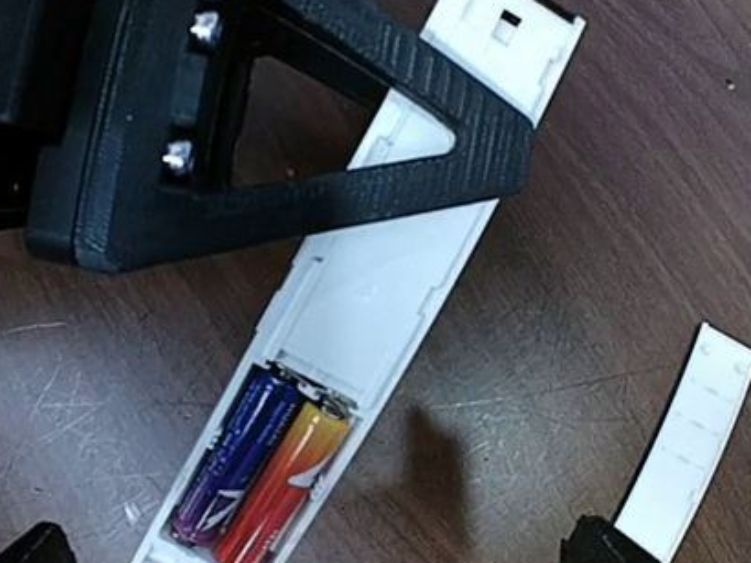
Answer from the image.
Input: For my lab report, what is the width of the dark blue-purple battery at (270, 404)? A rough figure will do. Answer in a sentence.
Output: The true width of the dark blue-purple battery at (270, 404) is 1 cm.
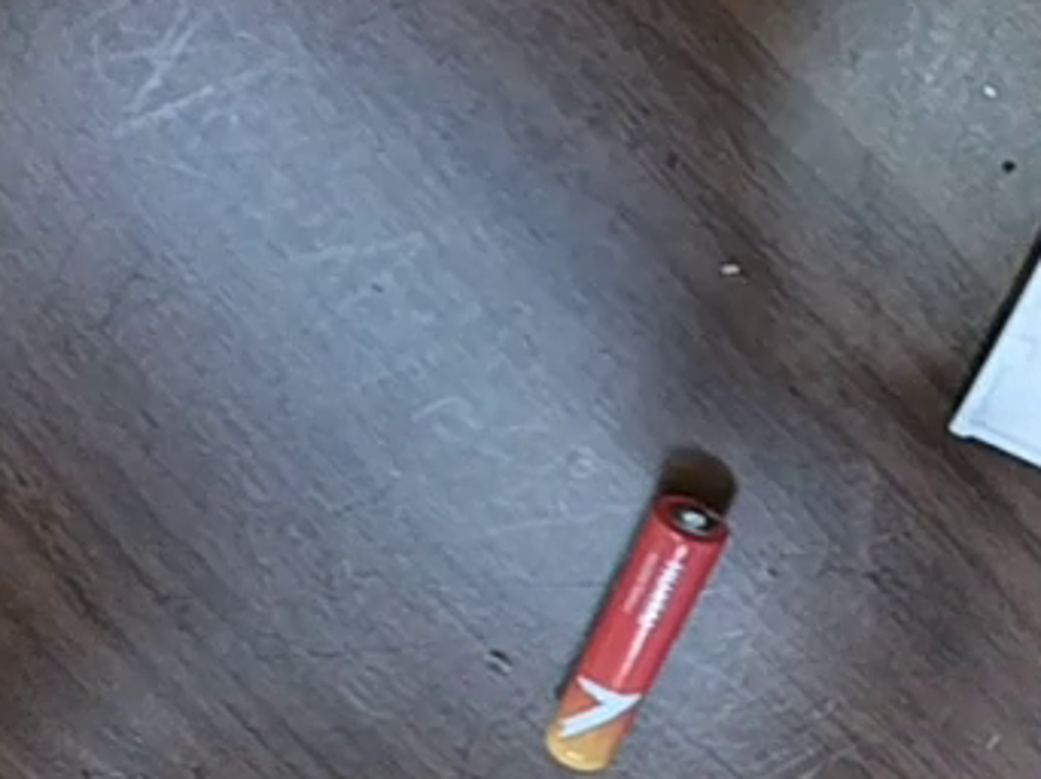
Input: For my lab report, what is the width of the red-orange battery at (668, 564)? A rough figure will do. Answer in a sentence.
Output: The true width of the red-orange battery at (668, 564) is 1 cm.
